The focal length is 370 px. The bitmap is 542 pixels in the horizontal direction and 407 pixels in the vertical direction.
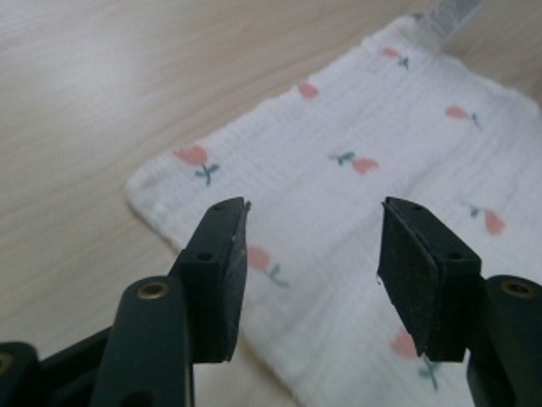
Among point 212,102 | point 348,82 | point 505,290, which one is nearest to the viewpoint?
point 505,290

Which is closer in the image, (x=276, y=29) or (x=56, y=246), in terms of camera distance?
(x=56, y=246)

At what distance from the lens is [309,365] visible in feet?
0.509

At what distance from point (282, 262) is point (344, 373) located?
0.057m

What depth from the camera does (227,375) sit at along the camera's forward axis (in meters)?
0.149

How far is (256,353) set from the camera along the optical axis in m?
0.155

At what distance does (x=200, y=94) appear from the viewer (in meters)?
0.242

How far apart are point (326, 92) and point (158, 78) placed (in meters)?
0.115

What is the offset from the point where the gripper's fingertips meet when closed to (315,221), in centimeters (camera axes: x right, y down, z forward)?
(1.2, 0.2, 8.3)

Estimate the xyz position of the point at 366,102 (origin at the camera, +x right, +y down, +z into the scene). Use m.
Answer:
(0.069, -0.072, 0.261)

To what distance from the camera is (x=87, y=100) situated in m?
0.224

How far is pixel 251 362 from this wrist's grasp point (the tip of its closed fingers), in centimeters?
7.4

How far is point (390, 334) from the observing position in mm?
168

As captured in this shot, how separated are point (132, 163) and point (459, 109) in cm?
23.4

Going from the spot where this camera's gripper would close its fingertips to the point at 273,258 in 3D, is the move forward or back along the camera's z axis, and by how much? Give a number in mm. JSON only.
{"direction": "forward", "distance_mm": 68}

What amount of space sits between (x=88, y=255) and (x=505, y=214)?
23.2cm

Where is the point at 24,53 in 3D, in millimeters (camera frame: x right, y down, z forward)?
(-159, -97, 240)

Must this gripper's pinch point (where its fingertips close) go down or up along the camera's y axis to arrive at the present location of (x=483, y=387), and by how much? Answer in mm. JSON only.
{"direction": "down", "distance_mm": 25}

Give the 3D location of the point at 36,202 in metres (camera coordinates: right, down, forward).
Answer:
(-0.115, 0.000, 0.181)

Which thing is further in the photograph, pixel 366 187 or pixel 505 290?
pixel 366 187

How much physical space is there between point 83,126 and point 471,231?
23.1 cm

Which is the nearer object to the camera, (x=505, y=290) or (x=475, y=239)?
(x=505, y=290)

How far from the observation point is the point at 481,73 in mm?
306

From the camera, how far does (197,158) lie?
0.211m

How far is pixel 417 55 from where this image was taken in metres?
0.308

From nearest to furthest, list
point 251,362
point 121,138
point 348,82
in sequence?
point 251,362
point 121,138
point 348,82

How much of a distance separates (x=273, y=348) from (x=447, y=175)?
0.512 feet
